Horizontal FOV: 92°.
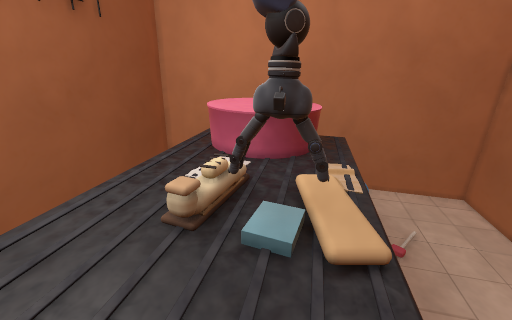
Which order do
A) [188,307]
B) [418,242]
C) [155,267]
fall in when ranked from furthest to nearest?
[418,242] → [155,267] → [188,307]

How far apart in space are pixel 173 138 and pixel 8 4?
66.57 inches

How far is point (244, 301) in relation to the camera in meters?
0.397

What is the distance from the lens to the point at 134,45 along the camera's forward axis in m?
2.226

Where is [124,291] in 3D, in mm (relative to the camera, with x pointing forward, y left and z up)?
(407, 216, -216)

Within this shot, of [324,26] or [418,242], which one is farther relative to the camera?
[324,26]

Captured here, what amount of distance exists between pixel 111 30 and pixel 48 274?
2105 mm

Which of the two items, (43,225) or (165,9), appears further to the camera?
(165,9)

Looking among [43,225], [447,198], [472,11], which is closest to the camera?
[43,225]

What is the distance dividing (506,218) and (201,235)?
7.799 ft

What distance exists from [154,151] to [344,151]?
212.2 centimetres

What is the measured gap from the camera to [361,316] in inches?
15.08

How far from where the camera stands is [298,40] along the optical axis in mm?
418

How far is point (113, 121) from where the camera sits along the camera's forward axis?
207.9cm

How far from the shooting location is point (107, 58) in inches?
77.00

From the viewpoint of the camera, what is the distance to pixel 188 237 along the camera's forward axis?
0.552 metres

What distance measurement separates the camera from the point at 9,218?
4.634ft

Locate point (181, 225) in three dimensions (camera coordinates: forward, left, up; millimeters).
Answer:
(576, 173, -152)

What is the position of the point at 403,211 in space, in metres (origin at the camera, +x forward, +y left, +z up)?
(2.133, -1.269, -0.443)

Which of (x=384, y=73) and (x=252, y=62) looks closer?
(x=384, y=73)

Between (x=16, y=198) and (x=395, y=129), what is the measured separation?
285.5 centimetres

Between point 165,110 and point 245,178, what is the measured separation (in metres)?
2.256

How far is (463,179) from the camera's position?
229.8 centimetres
